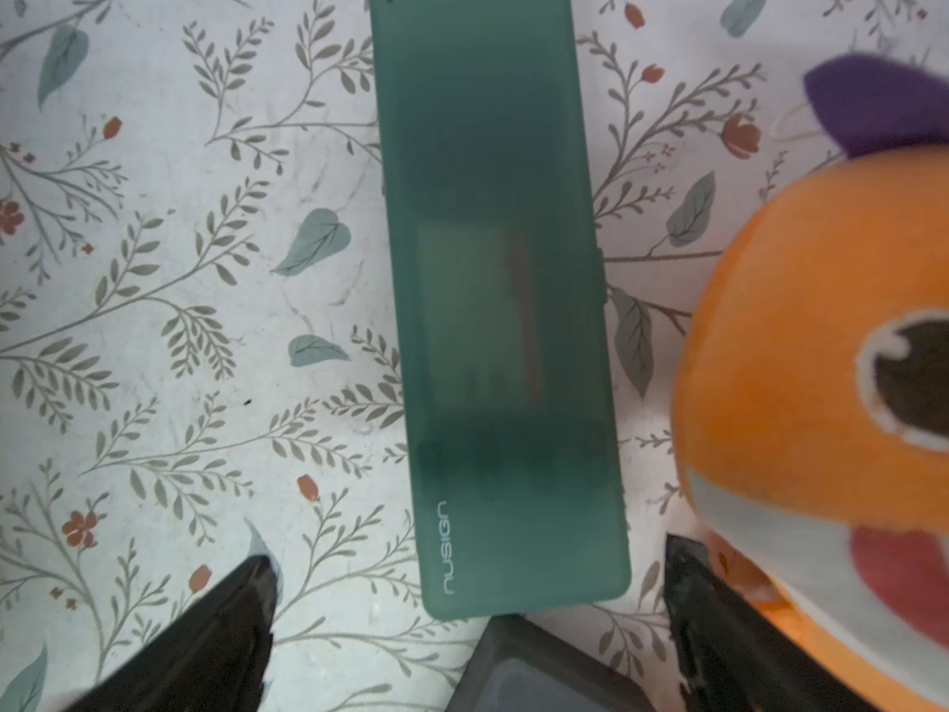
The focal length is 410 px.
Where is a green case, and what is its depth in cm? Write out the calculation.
Position in the image: (521, 537)
Edges: (396, 309), (605, 290)
Size in the image = sqrt((605 - 396)^2 + (309 - 290)^2) = 210 px
Physical size: about 7.1 cm
Depth = focal length * physical size / size in the image = 410 * 7.1 / 210 = 13.9 cm
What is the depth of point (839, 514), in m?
0.085
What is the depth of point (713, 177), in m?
0.162
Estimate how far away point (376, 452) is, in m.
0.156
